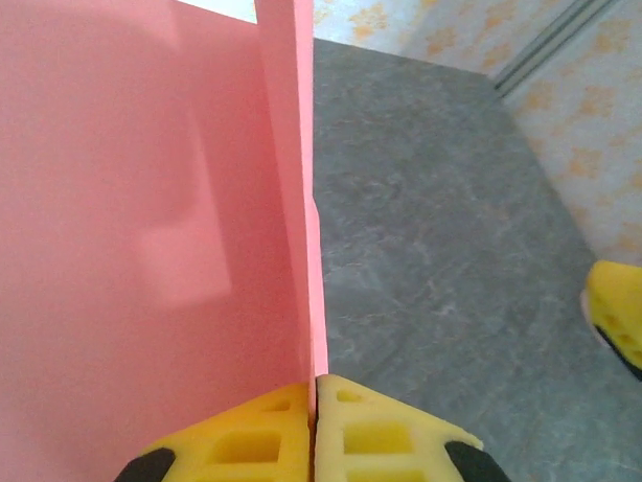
> the camera and pixel (361, 68) less than 30 cm apart? Return a boolean.
false
> How far off is pixel (89, 371) from whoever took this picture? In cm, please.
14.7
> Between pixel (89, 371) and pixel (513, 178), how far is it? In cm, please.
60.7
> need distance pixel (361, 68) to pixel (354, 368)
In cm, please.
39.3
